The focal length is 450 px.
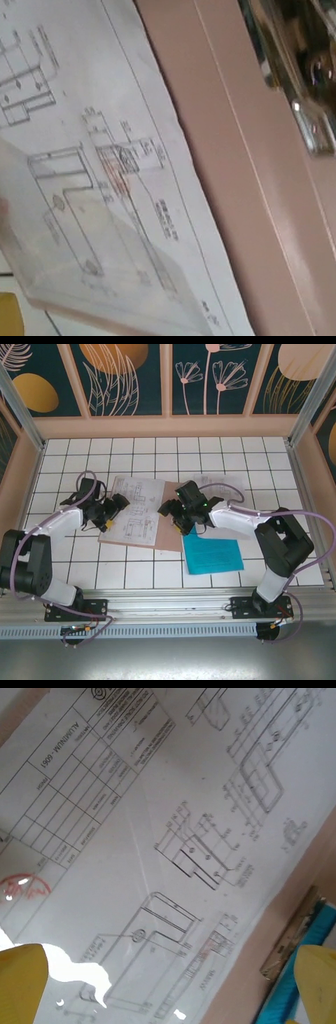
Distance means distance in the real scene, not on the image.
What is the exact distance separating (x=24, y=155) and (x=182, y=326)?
117 mm

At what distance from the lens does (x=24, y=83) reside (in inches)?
8.10

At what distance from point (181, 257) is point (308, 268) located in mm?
58

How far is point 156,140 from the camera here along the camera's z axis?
0.17m

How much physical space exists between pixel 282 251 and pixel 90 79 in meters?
0.10

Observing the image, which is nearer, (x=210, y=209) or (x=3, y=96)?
(x=210, y=209)

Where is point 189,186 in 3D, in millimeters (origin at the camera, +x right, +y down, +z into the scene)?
(8, 7, 165)

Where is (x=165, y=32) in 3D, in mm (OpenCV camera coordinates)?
(-1, -42, 139)

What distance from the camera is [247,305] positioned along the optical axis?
6.95 inches

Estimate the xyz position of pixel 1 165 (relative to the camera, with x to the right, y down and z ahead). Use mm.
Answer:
(-95, -1, 263)

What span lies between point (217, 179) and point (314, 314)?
2.25 inches

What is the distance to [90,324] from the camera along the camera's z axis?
28.7 centimetres

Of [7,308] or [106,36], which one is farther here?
[106,36]

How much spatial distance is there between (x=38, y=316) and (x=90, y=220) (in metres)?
0.16

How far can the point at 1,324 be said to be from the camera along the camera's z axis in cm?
8.7

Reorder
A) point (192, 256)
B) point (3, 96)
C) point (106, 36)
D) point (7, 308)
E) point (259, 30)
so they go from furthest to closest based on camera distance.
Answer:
point (3, 96), point (192, 256), point (106, 36), point (259, 30), point (7, 308)

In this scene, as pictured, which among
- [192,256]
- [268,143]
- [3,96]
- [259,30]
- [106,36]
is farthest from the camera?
[3,96]

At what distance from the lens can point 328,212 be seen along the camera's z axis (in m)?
0.13

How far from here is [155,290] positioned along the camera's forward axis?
216 mm

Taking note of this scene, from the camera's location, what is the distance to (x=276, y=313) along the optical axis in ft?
0.55

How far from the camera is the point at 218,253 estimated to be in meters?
0.17

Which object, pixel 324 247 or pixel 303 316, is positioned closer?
pixel 324 247

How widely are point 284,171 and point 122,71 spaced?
0.221 feet
